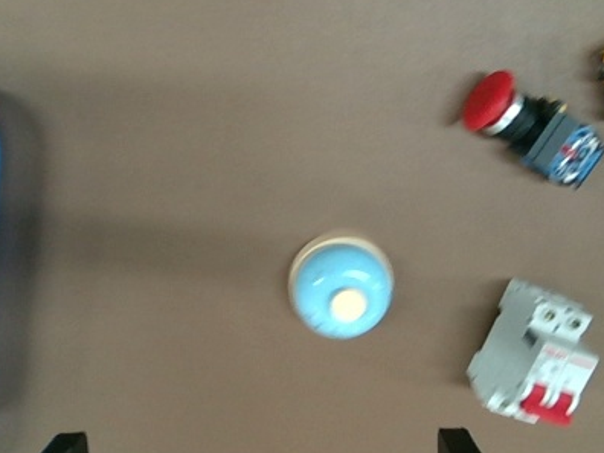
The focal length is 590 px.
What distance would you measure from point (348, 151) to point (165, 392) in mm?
204

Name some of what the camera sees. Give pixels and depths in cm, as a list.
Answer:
- white circuit breaker (536, 351): 33.6 cm

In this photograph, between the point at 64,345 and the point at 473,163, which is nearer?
the point at 473,163

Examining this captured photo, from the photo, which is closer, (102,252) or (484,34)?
(484,34)

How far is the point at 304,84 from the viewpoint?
1.138 feet

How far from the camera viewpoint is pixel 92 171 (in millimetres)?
356

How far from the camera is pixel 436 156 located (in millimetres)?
362

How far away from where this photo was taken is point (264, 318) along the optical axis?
0.388 meters

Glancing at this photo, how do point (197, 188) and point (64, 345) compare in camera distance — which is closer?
point (197, 188)

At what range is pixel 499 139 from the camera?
0.359m

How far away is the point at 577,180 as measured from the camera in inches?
13.45

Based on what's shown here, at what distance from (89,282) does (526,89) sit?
11.67 inches

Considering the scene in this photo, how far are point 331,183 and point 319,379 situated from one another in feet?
0.446

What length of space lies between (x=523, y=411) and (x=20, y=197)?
1.066 feet

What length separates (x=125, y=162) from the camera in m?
0.355

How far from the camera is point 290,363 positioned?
39.9 centimetres

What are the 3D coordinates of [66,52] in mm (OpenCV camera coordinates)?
(-135, -100, 336)

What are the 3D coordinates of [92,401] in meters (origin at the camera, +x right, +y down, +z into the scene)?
(-0.143, 0.119, 0.401)
